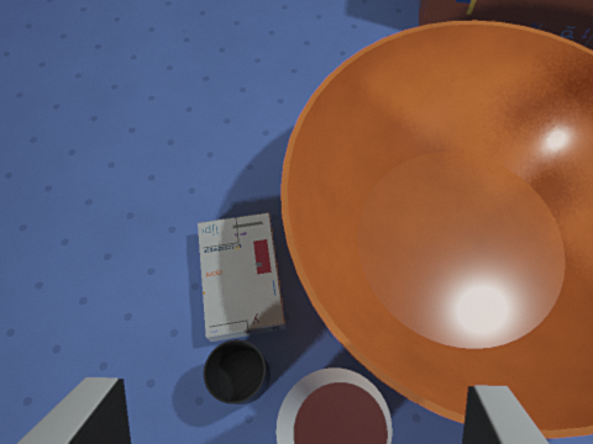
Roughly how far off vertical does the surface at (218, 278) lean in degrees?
Roughly 90 deg
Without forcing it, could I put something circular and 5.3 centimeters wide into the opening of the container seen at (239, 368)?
No
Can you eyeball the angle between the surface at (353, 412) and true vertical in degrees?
Roughly 90 deg
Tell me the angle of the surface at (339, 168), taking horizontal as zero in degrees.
Roughly 54 deg
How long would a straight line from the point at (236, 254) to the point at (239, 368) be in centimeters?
Roughly 6.6 centimeters
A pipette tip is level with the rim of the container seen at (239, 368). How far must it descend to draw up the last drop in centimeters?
Roughly 3.3 centimeters
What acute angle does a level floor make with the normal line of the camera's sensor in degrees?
Roughly 67 deg
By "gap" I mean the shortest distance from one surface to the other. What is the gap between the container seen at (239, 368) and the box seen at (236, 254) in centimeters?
Roughly 0.7 centimeters
